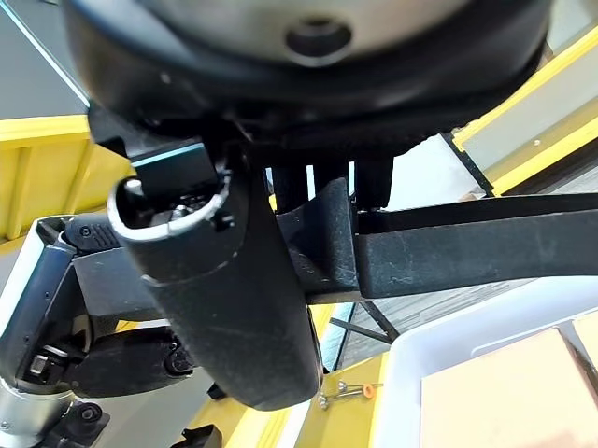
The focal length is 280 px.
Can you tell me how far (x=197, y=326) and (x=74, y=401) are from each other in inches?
8.61

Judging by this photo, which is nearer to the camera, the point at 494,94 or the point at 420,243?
the point at 494,94

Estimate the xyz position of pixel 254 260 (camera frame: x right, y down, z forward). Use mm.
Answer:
(-9, 6, 60)

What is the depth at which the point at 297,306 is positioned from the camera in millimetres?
71

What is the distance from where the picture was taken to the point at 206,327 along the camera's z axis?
0.06 metres

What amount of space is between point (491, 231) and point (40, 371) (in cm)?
23.8

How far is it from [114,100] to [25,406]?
234 millimetres

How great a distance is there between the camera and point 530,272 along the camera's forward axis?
3.09 inches

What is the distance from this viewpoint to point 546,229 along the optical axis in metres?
0.08

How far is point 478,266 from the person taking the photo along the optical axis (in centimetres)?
7.9

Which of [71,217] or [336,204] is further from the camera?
[71,217]

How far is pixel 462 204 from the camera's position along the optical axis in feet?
0.28

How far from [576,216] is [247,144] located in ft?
0.29

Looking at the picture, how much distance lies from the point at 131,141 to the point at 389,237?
67 mm

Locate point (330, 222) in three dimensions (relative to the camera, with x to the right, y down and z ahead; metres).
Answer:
(0.009, -0.003, 0.081)

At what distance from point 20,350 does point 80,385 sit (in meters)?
0.04

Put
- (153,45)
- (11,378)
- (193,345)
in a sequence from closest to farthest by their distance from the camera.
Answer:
(153,45), (193,345), (11,378)

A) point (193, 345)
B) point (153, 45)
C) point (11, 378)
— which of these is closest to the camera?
point (153, 45)

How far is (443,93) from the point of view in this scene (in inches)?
2.06

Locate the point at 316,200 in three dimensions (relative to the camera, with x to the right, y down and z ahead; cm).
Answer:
(0.5, -0.9, 8.1)

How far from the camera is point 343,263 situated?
83mm

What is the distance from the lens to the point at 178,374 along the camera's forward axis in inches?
7.29
